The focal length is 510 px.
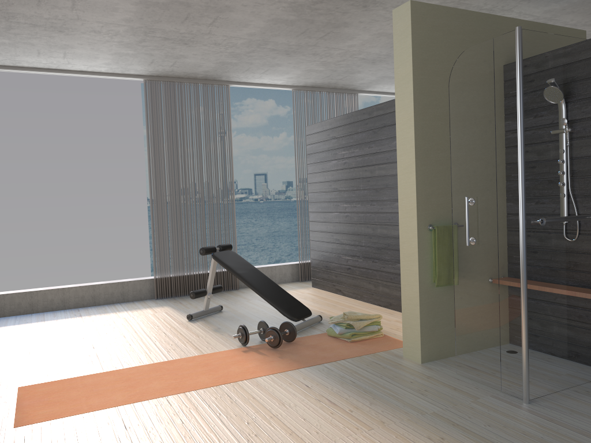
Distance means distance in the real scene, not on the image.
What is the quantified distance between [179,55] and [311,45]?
1.41 metres

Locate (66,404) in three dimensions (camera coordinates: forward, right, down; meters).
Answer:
(3.12, -1.39, 1.11)

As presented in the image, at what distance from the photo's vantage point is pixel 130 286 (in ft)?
20.8

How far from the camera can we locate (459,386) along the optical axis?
3155mm

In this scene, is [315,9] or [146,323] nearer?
[315,9]

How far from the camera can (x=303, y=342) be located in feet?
13.9

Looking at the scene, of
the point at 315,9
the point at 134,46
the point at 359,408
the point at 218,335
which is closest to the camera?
the point at 359,408

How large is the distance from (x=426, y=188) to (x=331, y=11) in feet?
6.02

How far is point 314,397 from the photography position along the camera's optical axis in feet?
10.1

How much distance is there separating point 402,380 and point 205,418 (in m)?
1.27

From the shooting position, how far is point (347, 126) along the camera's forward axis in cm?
586

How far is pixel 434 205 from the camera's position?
3.62 metres

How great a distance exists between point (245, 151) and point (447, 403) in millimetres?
33999

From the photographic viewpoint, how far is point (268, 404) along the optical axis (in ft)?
9.84

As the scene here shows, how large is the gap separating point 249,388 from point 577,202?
229cm

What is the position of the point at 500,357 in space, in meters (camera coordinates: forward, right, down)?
(2.99, 1.20, 0.80)

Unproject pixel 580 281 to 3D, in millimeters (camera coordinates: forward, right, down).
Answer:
(3036, 1693, 354)

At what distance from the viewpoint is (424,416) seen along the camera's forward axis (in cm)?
275

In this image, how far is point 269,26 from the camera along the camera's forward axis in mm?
4641

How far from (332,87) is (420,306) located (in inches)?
180

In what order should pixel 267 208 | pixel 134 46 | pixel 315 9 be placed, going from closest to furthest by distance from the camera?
pixel 315 9 < pixel 134 46 < pixel 267 208

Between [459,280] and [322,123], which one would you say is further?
[322,123]

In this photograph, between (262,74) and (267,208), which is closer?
(262,74)
